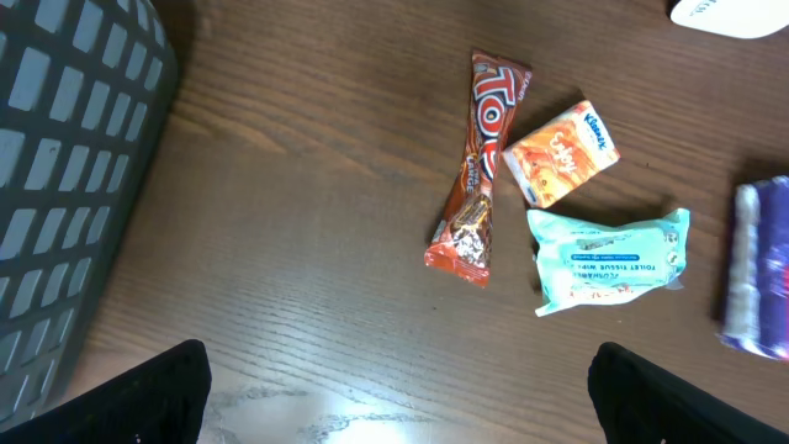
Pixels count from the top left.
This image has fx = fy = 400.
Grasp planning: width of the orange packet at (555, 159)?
~5.2 cm
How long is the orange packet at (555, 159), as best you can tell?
~7.7 cm
